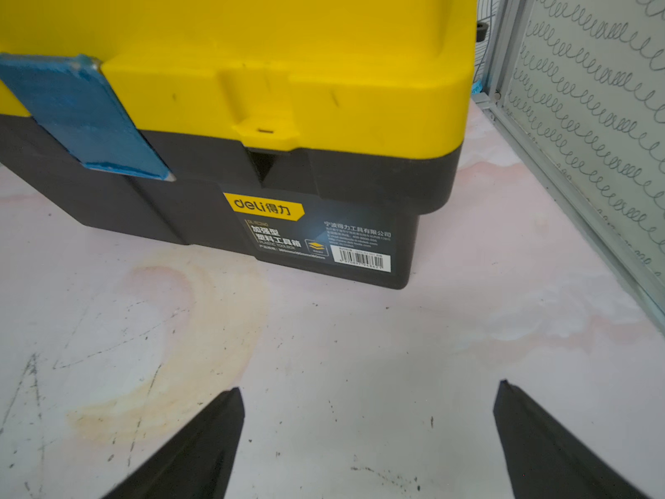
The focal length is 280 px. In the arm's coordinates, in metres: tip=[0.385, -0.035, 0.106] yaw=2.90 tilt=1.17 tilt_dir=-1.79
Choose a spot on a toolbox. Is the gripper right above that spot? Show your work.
Toolbox: at (273, 64)
Where the gripper would land: (374, 445)
Offset right in the image ~ -0.031 m
Offset up in the image ~ 0.090 m
Image right, in the arm's axes = (cos(yaw), sin(yaw)) = (cos(2.90), sin(2.90)) = (-0.971, 0.239)
Image up, in the arm's axes = (-sin(yaw), cos(yaw)) = (-0.239, -0.971)
Move = offset right * image right + offset up * image up = -0.031 * (-0.971, 0.239) + 0.090 * (-0.239, -0.971) = (0.009, -0.095) m
Goal = tip + move = (0.385, -0.035) + (0.009, -0.095) = (0.394, -0.130) m
Length of the move = sqrt(0.009**2 + (-0.095)**2) = 0.095 m
Lined up (within 0.02 m)? 0.095 >= 0.02, so no
